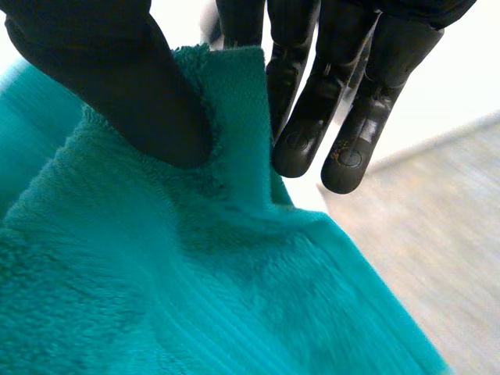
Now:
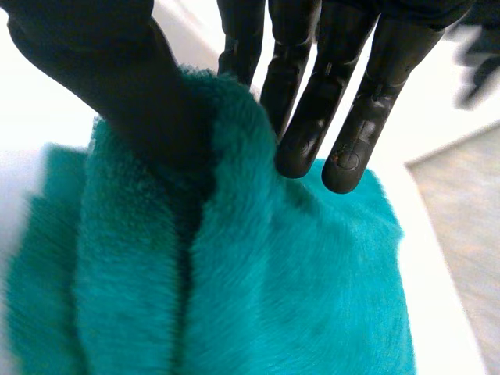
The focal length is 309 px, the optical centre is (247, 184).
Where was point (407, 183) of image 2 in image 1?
[314, 203]
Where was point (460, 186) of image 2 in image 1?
[361, 210]
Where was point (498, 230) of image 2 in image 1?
[386, 253]
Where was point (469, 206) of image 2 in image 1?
[366, 229]
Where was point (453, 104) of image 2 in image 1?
hidden
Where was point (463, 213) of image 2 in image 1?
[360, 236]
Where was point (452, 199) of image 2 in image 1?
[353, 222]
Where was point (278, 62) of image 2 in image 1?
on the gripper
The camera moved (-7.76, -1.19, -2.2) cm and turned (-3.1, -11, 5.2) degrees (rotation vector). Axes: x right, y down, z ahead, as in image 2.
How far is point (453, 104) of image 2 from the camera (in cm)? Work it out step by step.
Same point in image 1: hidden, so can't triangulate
Depth by eye ≈ 69.4 cm
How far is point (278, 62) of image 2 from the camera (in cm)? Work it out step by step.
Same point in image 1: it moves with the camera, so can't triangulate
Depth by eye ≈ 14.3 cm
